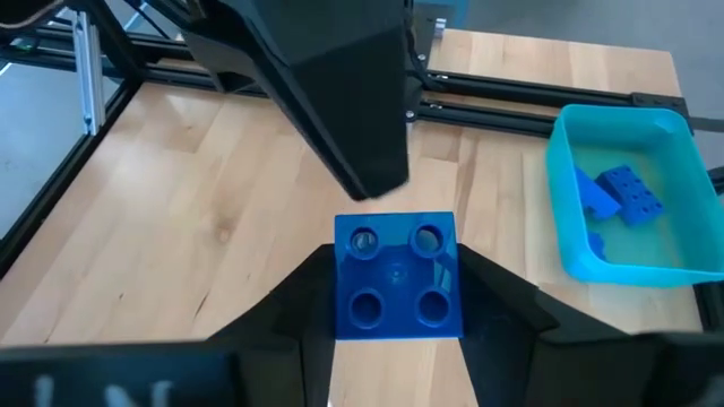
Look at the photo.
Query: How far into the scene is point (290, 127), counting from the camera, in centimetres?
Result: 48.8 centimetres.
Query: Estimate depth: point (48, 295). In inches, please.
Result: 15.4 inches.
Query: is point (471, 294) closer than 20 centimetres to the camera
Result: Yes.
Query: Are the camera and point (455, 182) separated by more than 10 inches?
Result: Yes.
